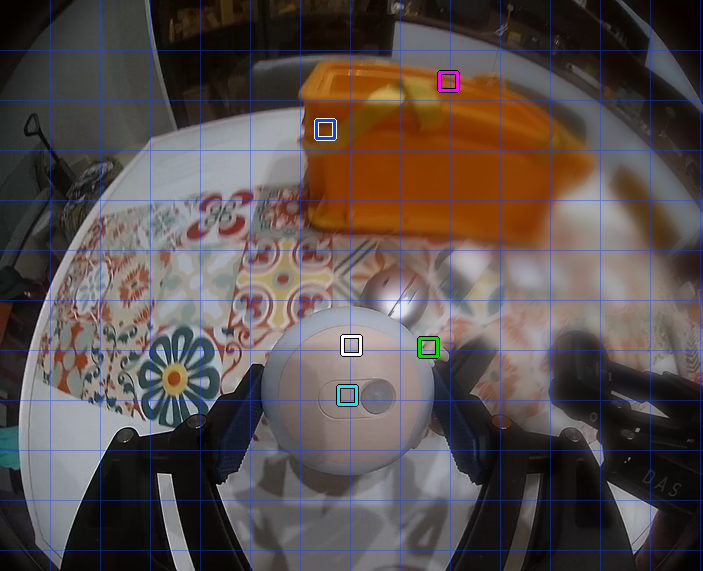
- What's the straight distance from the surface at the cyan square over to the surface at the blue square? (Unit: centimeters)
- 18.1 cm
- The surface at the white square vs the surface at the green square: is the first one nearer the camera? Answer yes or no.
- yes
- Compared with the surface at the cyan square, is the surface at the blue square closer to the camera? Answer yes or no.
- no
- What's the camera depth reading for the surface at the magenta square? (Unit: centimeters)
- 25.0 cm
